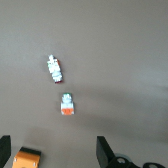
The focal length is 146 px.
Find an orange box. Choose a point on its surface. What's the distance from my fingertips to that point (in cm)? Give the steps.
Where the fingertips would meet: pixel (53, 144), depth ≈ 16.4 cm
Orange box: pixel (25, 165), depth ≈ 42.6 cm
Forward = object depth − fingertip depth = 42.6 − 16.4 = 26.2 cm
Right of the fingertips ≈ -10.0 cm
Down from the fingertips ≈ 16.3 cm
Total distance = √(forward² + right² + down²) = √(26.2² + (-10.0)² + 16.3²) = 32.4 cm
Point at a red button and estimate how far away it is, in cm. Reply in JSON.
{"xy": [55, 68], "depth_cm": 42.0}
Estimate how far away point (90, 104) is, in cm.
45.8
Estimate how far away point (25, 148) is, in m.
0.48
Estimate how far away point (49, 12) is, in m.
0.43
